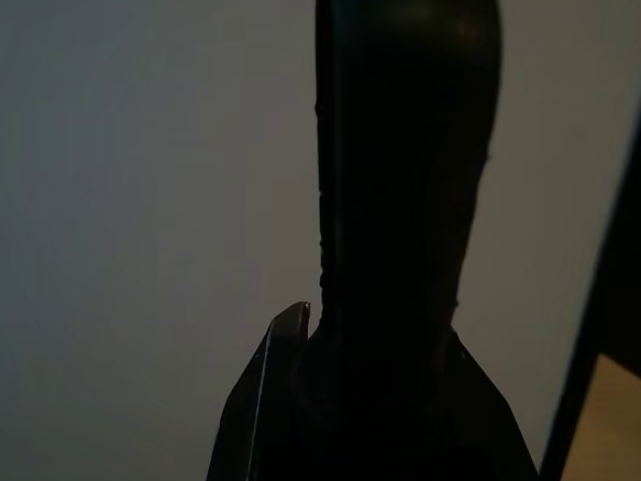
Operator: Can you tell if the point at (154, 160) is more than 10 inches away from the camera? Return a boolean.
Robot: True
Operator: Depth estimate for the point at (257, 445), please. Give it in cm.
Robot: Roughly 6.6 centimeters.
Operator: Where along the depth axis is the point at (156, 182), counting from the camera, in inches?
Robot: Roughly 16.2 inches.
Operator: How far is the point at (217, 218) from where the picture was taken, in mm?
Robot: Roughly 422 millimeters.
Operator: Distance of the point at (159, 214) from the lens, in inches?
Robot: Roughly 16.6 inches.
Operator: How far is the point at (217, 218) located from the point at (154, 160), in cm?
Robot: Roughly 7.7 centimeters.
